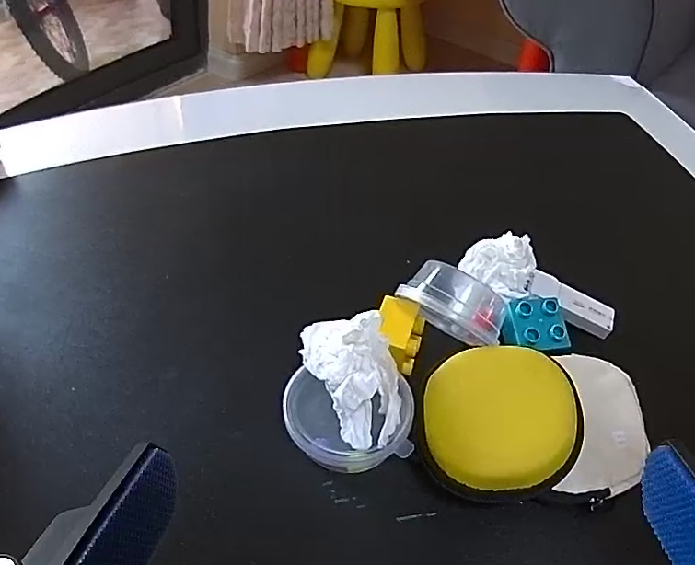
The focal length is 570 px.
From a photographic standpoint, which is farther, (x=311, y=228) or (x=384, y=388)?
(x=311, y=228)

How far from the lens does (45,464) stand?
25.0 centimetres

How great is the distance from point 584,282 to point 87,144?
0.421 meters

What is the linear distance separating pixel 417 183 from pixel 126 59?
1.244m

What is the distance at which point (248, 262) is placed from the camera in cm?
35.6

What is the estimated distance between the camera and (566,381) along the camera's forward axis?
242 mm

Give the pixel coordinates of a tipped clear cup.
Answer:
(451, 302)

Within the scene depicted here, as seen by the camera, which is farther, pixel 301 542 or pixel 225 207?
pixel 225 207

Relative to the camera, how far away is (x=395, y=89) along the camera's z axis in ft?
1.751

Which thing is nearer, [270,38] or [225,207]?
[225,207]

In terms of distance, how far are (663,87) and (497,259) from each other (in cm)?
52.9

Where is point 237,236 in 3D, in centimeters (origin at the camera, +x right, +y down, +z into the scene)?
(-7.4, -3.0, 37.3)

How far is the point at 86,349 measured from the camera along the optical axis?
30.2cm

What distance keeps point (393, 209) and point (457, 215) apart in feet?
0.149

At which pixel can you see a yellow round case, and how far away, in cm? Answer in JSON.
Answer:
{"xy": [501, 421], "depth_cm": 23.2}

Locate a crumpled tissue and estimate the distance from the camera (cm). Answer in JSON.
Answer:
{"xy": [353, 369], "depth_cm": 23.6}

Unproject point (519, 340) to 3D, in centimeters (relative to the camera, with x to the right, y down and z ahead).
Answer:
(9.1, 3.1, 29.0)

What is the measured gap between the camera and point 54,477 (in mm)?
245

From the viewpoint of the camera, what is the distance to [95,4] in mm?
2011

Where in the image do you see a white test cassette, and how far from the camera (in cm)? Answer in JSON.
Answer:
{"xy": [578, 305], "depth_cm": 31.8}

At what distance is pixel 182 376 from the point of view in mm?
293

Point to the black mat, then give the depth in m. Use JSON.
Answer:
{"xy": [184, 259], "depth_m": 0.356}
